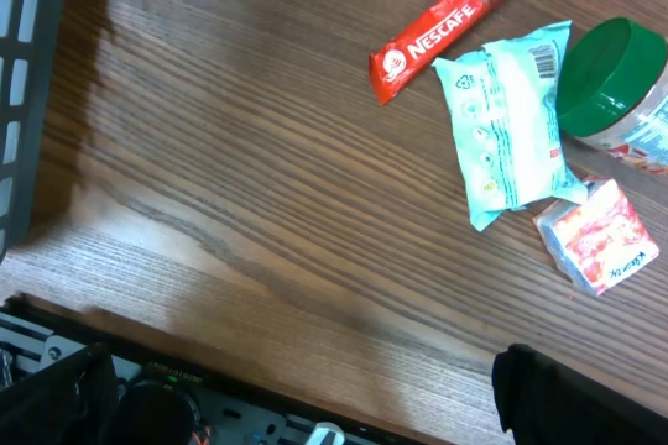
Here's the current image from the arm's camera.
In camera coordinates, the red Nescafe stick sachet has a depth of 0.27 m.
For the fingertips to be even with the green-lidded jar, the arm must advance 0.16 m.
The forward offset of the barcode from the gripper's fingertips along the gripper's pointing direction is 0.19 m.
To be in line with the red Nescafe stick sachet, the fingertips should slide 0.06 m right.
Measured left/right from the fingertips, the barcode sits 0.14 m right.
